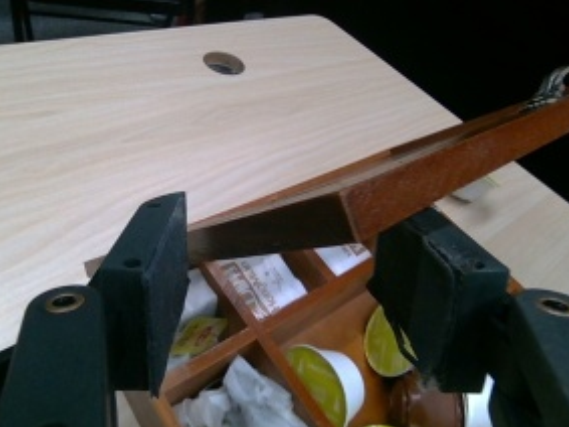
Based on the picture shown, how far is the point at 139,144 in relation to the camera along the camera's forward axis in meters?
0.37

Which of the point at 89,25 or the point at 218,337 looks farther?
the point at 89,25

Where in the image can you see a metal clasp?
[559,79]

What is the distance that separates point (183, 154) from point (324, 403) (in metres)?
0.24

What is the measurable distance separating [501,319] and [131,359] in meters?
0.06

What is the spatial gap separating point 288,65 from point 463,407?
42.9cm

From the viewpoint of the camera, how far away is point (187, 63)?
0.48 metres

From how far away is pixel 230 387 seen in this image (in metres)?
0.21

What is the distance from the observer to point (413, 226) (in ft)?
0.28

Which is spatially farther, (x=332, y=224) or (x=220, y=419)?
(x=220, y=419)

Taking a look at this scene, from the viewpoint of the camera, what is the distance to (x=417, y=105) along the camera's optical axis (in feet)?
1.89

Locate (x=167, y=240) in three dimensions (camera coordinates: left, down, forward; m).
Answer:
(0.023, 0.005, 0.085)

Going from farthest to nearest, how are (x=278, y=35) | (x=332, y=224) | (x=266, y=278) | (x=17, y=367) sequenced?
(x=278, y=35) > (x=266, y=278) > (x=332, y=224) > (x=17, y=367)

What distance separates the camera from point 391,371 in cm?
28.0

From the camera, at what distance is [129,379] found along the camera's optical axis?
2.98 inches

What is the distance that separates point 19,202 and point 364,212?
0.30 m

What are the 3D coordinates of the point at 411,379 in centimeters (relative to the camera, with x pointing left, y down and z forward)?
(-7.5, 9.9, 26.8)

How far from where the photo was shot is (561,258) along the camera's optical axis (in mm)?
451
